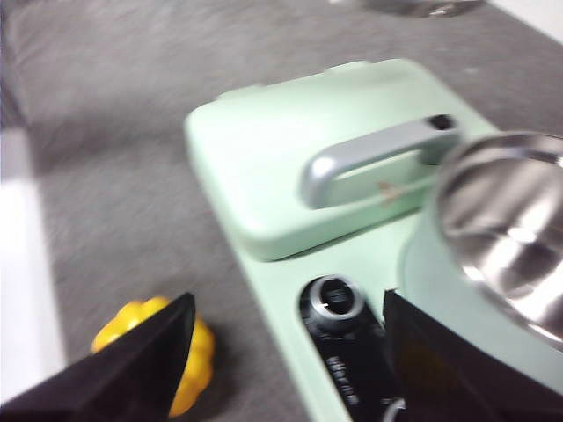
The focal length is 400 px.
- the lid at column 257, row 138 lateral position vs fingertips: left by 2.7 cm
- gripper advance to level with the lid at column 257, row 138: 23.3 cm
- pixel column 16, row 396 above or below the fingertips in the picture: below
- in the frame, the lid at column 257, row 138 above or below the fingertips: above
